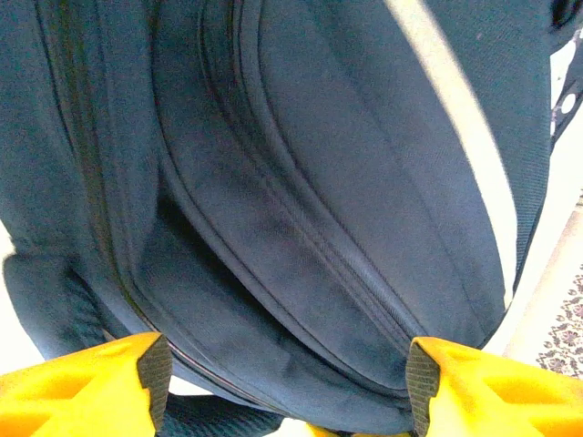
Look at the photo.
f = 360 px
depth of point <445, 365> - 2.9 in
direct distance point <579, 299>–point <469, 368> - 33.4 in
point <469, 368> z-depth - 2.8 in
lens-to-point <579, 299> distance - 27.8 in
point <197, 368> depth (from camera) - 5.6 in
